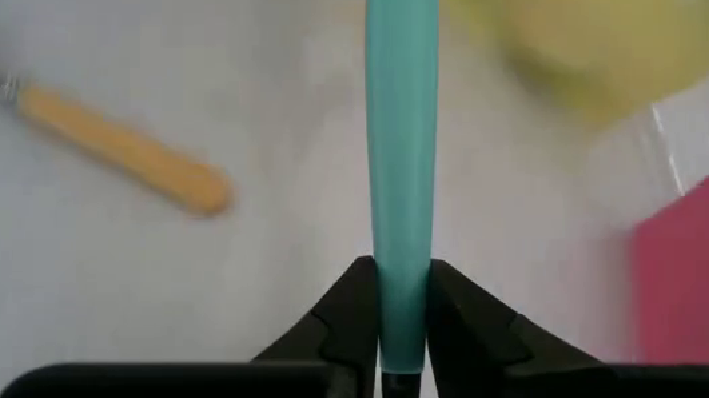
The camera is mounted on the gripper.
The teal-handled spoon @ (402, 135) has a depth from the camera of 8.5 centimetres.
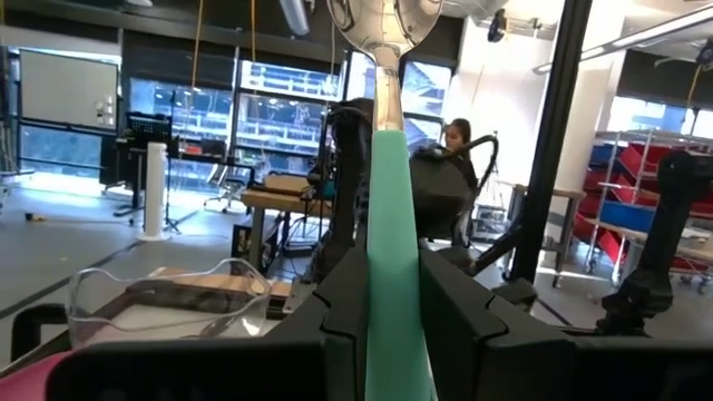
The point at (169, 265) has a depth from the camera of 273.4 centimetres.
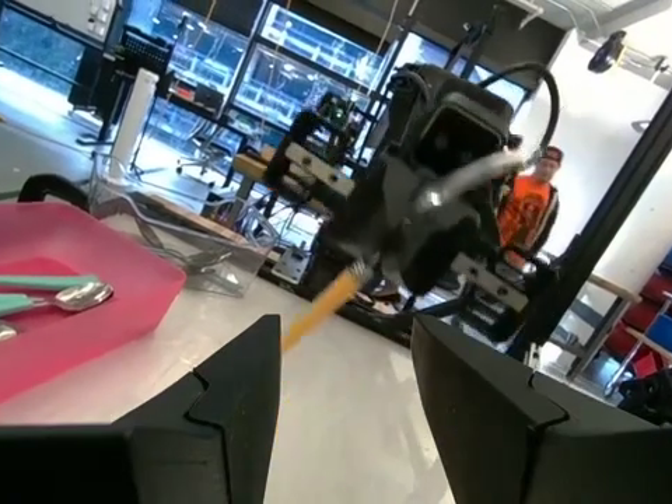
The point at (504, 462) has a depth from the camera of 6.8 centimetres.
